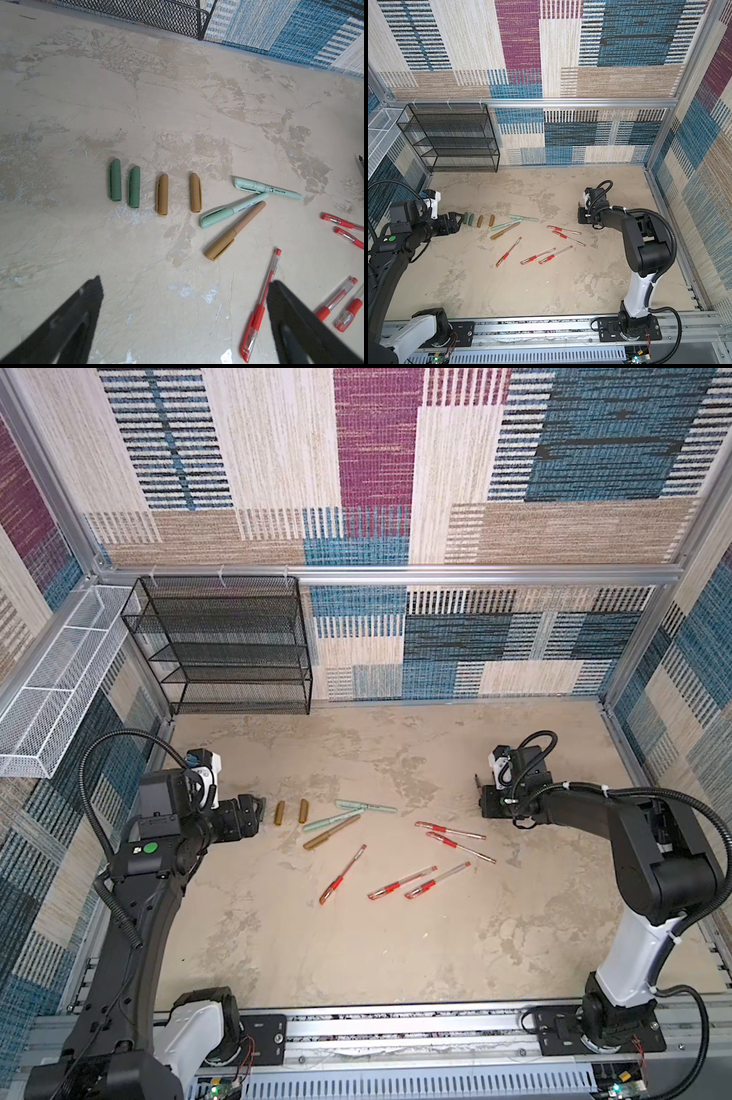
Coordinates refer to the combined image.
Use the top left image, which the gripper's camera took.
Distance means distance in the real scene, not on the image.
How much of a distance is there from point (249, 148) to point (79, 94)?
30.8 centimetres

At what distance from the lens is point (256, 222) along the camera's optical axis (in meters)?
0.340

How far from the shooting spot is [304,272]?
33.4 cm

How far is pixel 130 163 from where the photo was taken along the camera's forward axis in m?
0.314

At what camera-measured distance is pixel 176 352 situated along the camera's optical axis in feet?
0.833

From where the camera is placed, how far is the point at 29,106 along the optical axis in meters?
0.301

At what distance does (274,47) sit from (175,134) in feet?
1.260

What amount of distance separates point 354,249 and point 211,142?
323mm

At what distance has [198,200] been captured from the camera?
1.025ft

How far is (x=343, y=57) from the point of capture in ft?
1.803

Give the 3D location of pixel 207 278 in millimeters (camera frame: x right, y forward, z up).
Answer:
(36, 291, -126)

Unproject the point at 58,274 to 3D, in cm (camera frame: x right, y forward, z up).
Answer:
(-14.7, 24.7, -10.3)

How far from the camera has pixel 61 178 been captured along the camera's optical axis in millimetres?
281

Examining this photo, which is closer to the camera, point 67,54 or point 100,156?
point 100,156

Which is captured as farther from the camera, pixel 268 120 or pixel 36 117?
pixel 268 120

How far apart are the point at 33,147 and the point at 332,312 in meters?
0.505

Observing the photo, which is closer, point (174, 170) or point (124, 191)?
point (124, 191)
